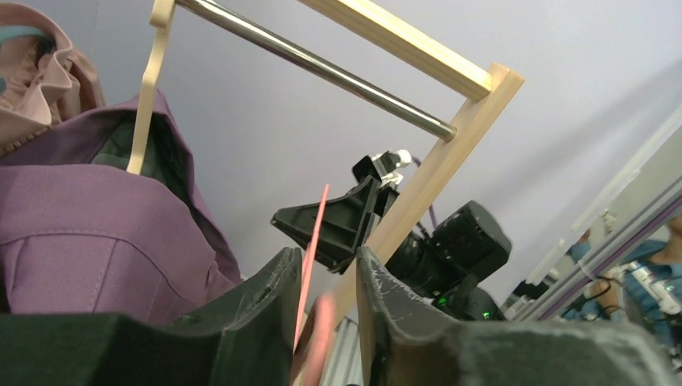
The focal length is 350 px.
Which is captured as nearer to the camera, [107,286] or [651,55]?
[107,286]

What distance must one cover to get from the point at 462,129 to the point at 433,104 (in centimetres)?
44.7

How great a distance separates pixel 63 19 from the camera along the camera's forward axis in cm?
62.7

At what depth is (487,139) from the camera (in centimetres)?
65.9

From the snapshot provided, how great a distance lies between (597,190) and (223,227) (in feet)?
2.610

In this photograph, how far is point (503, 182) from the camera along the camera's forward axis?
684mm

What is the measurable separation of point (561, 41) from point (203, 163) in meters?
0.733

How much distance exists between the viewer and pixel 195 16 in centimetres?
65.2

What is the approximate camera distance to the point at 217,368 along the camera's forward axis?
0.170ft

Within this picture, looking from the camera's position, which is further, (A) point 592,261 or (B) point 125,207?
(A) point 592,261

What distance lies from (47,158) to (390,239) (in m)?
0.219

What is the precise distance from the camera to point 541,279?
2.417ft

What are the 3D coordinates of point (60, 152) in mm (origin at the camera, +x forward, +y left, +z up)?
(208, 174, 27)

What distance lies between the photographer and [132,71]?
0.718 metres

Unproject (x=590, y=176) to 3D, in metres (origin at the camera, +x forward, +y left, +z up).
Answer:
(0.655, -0.468, 0.038)

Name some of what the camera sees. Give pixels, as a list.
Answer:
- pink hanger wire [316, 233]

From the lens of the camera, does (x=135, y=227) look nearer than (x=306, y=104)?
Yes

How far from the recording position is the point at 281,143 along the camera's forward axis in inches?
28.02
